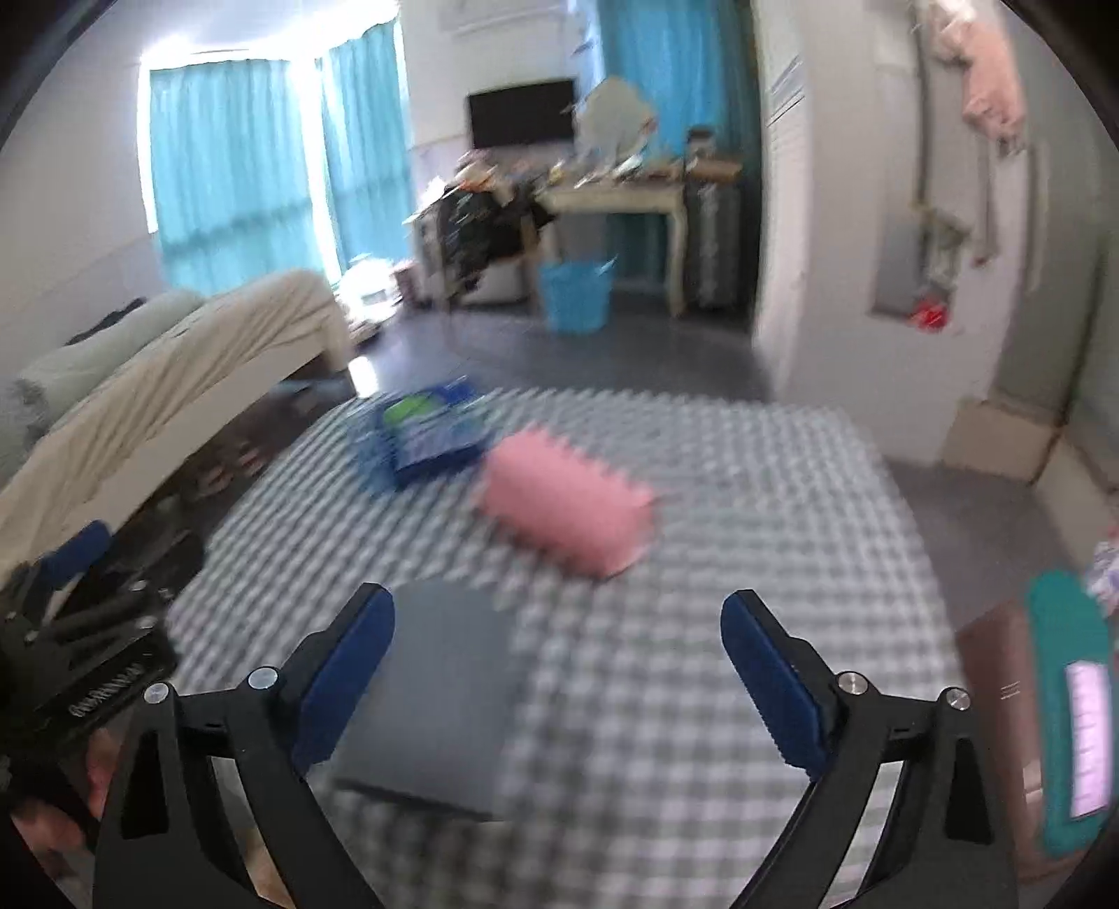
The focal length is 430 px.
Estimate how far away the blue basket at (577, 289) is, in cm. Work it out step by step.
True size: about 31.2 cm
Edge pixels: (543, 300), (609, 296)
Size in the image = sqrt((609 - 543)^2 + (300 - 296)^2) = 66 px
Depth = focal length * true size / size in the image = 430 * 31.2 / 66 = 203.3 cm
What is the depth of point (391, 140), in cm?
236.6
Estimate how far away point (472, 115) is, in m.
2.015
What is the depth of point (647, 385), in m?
1.553
